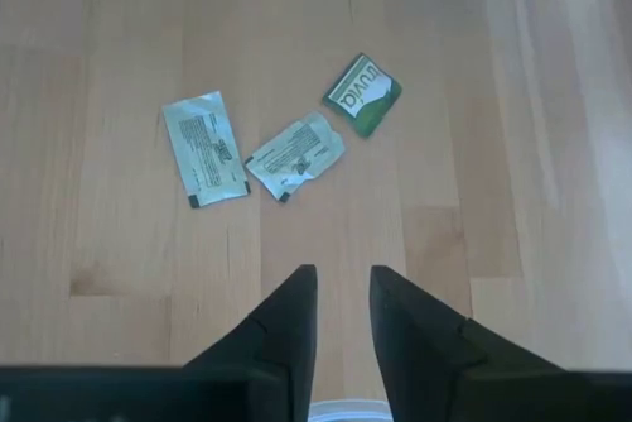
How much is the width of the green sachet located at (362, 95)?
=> About 3.9cm.
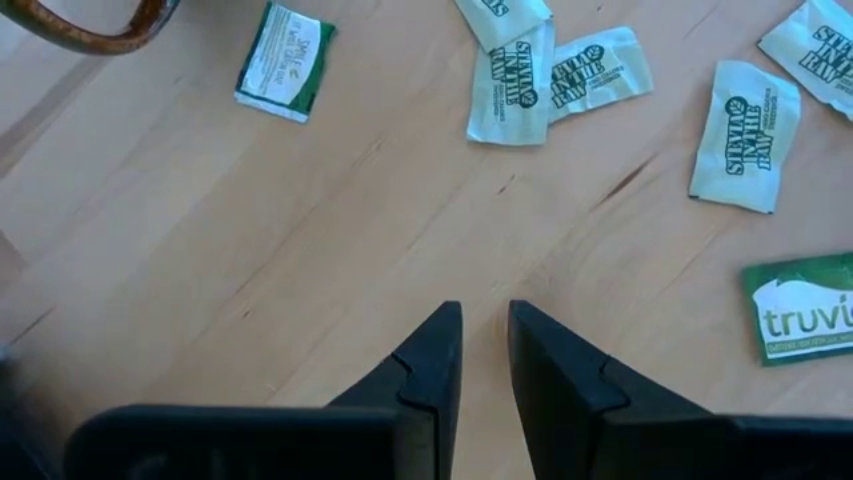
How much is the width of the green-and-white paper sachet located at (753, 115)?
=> About 3.5cm.
